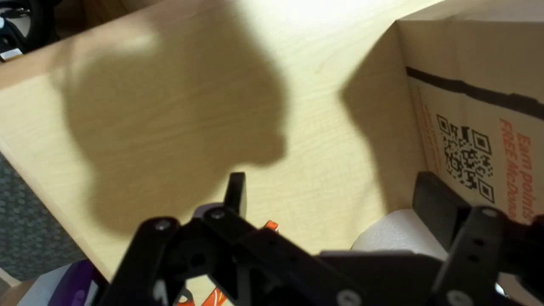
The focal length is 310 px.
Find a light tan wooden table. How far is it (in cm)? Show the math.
Position in the image: (314, 136)
Edge pixels: (5, 156), (411, 104)
Span in pixels = √((411 − 5)² + (156 − 104)²) = 409 px
Real span ≈ 51.9 cm
Distance = focal length × real span / span in pixels = 310 × 51.9 / 409 = 39.3 cm
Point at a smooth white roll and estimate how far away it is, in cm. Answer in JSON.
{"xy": [395, 236], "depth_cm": 44.8}
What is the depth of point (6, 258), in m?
0.802
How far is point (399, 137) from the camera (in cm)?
42.7
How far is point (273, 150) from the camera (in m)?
0.421
